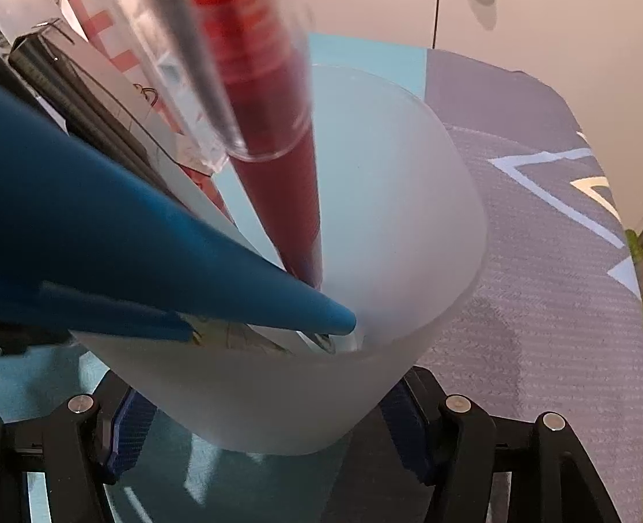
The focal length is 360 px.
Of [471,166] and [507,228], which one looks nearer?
[507,228]

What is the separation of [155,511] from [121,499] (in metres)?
0.013

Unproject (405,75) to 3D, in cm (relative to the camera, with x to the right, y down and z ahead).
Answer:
(8.2, -16.5, 28.5)

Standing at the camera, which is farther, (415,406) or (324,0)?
(324,0)

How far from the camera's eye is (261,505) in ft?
0.309

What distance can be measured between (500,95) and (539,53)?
0.908 feet

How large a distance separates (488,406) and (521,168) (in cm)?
15.9

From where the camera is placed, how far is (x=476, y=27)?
1.392ft

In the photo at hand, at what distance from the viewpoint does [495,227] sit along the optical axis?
17.3 cm

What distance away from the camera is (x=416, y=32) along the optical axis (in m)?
0.468

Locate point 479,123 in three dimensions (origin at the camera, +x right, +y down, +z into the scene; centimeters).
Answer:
(12.3, -10.0, 23.7)

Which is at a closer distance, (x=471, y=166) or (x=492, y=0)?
(x=471, y=166)

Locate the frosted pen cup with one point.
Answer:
(364, 308)

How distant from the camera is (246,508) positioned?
93 mm

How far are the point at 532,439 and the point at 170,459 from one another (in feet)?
0.368

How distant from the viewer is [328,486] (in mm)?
100

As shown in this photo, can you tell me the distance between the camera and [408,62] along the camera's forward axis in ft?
1.005

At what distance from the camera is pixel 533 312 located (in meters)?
0.142
